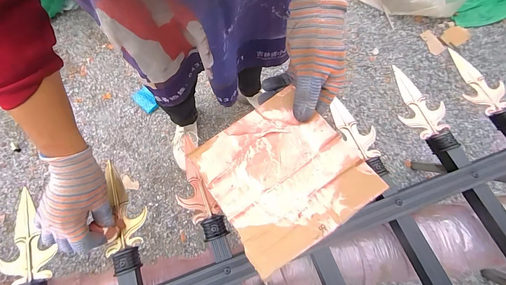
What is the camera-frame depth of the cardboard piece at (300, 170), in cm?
29.8
